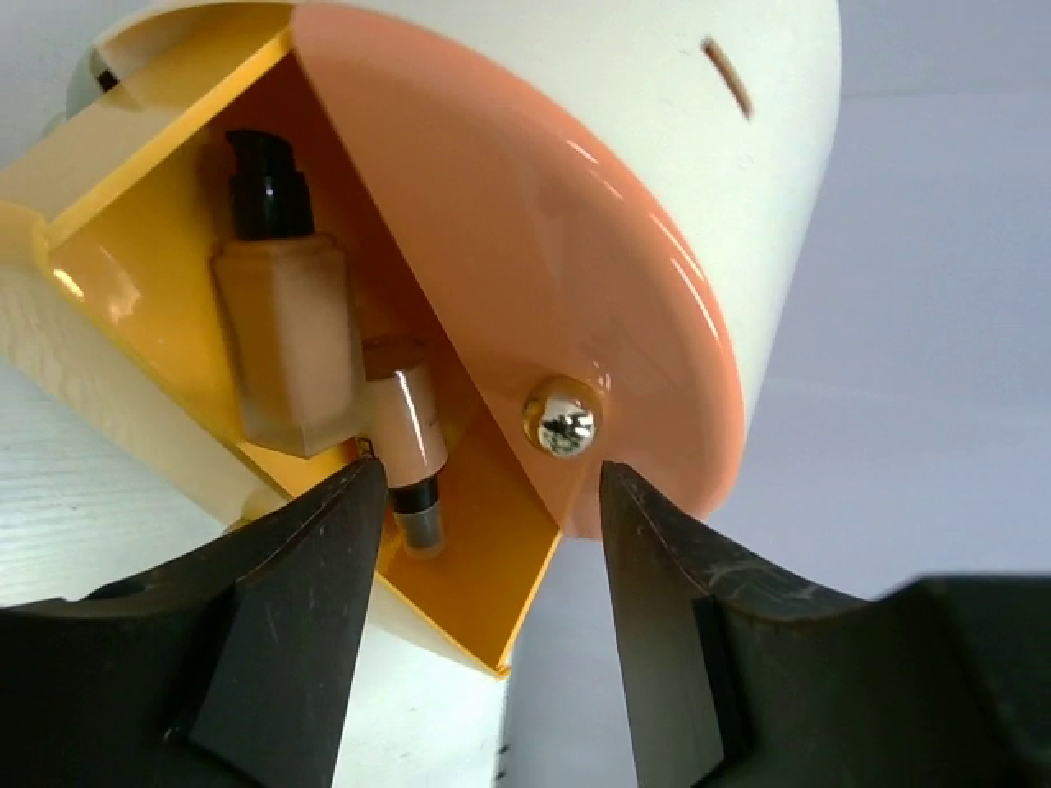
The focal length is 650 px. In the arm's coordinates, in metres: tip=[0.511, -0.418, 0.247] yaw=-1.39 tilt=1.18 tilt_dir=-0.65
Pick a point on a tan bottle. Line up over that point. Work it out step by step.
Tan bottle: pixel (283, 271)
Where the gripper would land: (33, 386)
Offset right in the image ≈ 0.015 m
Offset up in the image ≈ 0.045 m
Image right, in the arm's axes = (cos(yaw), sin(yaw)) = (cos(-1.39), sin(-1.39)) = (0.180, -0.984)
Image up, in the arm's axes = (-sin(yaw), cos(yaw)) = (0.984, 0.180)
Move = offset right × image right + offset up × image up = 0.015 × (0.180, -0.984) + 0.045 × (0.984, 0.180) = (0.047, -0.007) m
Target = tip + move = (0.511, -0.418) + (0.047, -0.007) = (0.558, -0.425) m
Length of the move = √(0.047² + (-0.007)²) = 0.048 m
Lined up before moving (within 0.02 m)? 0.048 ≥ 0.02, so no
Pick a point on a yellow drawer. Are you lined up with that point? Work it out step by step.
Yellow drawer: pixel (115, 220)
Where the gripper would land: (33, 386)
Offset right in the image ≈ -0.014 m (measured parallel to the ground, though from here the point appears right of the landing spot)
Offset up in the image ≈ 0.059 m
Image right, in the arm's axes = (cos(yaw), sin(yaw)) = (cos(-1.39), sin(-1.39)) = (0.180, -0.984)
Image up, in the arm's axes = (-sin(yaw), cos(yaw)) = (0.984, 0.180)
Move = offset right × image right + offset up × image up = -0.014 × (0.180, -0.984) + 0.059 × (0.984, 0.180) = (0.056, 0.024) m
Target = tip + move = (0.511, -0.418) + (0.056, 0.024) = (0.567, -0.394) m
Length of the move = √(0.056² + 0.024²) = 0.061 m
Lined up (within 0.02 m)? 0.061 ≥ 0.02, so no
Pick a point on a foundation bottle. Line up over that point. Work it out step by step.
Foundation bottle: pixel (406, 442)
Where the gripper would land: (33, 386)
Offset right in the image ≈ 0.066 m
Offset up in the image ≈ -0.020 m
Image right, in the arm's axes = (cos(yaw), sin(yaw)) = (cos(-1.39), sin(-1.39)) = (0.180, -0.984)
Image up, in the arm's axes = (-sin(yaw), cos(yaw)) = (0.984, 0.180)
Move = offset right × image right + offset up × image up = 0.066 × (0.180, -0.984) + (-0.020) × (0.984, 0.180) = (-0.008, -0.069) m
Target = tip + move = (0.511, -0.418) + (-0.008, -0.069) = (0.503, -0.487) m
Length of the move = √((-0.008)² + (-0.069)²) = 0.069 m
Lined up before moving (within 0.02 m)? 0.069 ≥ 0.02, so no
